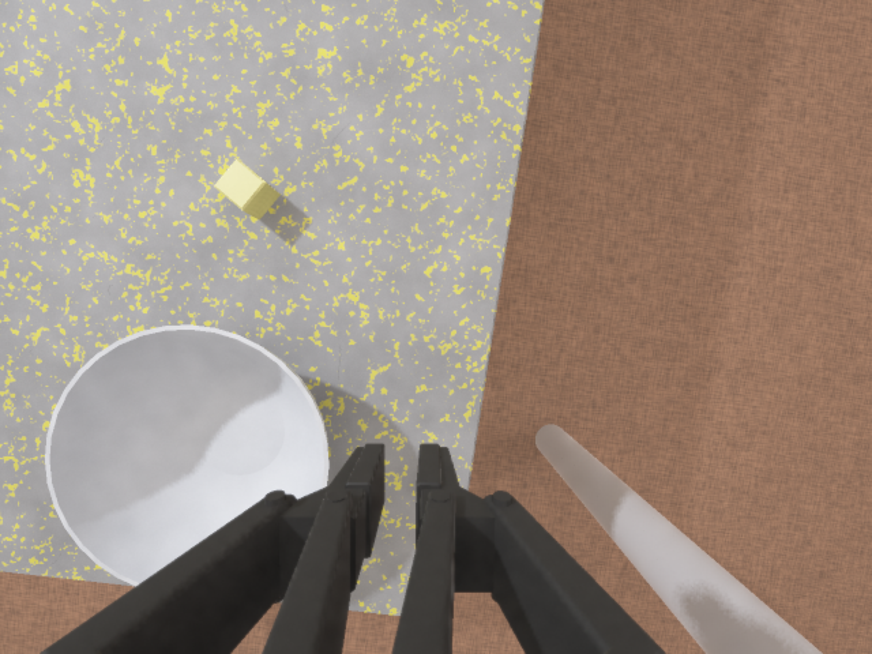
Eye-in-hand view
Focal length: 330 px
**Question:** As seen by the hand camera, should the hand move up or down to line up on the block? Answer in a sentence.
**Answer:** It's up.

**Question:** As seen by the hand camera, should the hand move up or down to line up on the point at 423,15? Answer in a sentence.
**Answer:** It's up.

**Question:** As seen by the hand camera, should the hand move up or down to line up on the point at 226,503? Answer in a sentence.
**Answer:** It's down.

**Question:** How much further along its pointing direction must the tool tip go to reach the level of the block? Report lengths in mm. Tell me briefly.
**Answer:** Still 140mm.

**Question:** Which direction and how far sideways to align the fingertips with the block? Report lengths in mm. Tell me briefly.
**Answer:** Something like 128mm left.

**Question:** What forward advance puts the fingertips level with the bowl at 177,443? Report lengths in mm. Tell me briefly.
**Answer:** 159mm more.

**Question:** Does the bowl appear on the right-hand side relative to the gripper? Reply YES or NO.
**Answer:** NO

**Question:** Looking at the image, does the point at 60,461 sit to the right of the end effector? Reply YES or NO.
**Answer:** NO

